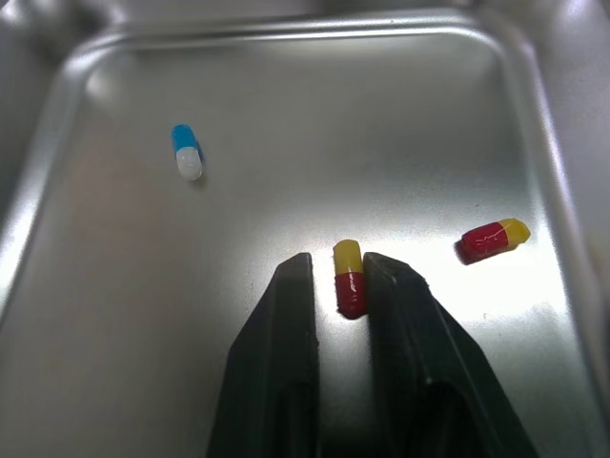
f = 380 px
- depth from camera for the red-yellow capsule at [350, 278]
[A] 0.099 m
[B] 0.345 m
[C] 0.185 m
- A
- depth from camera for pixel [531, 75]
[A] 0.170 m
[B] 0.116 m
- B
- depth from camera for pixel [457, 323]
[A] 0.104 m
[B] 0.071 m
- B
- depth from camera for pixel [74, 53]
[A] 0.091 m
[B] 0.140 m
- B
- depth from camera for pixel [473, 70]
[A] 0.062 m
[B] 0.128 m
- B
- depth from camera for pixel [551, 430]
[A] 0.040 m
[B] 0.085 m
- B
